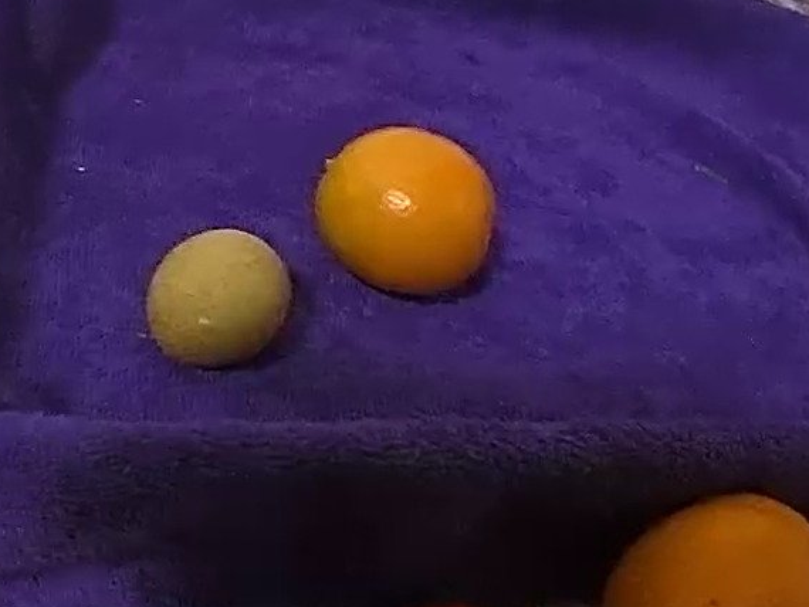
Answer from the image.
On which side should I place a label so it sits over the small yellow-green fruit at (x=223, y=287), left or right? Left
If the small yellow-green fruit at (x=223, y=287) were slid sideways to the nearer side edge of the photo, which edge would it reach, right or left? Left
